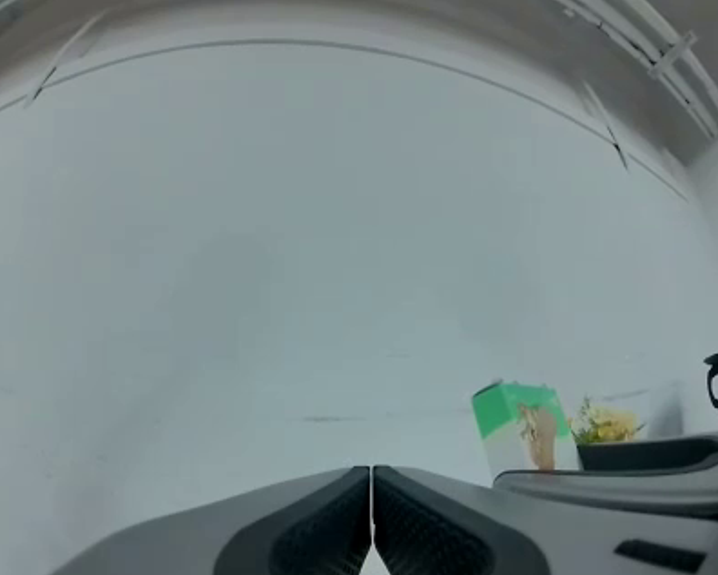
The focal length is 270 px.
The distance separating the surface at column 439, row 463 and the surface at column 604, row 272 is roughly 70 cm.
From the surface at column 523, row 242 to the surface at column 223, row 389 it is 68 cm.
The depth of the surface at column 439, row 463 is 39 cm.
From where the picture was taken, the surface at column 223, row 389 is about 39 cm away.
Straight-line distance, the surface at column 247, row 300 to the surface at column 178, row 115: 53 cm.
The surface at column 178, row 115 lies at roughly 57 cm from the camera.
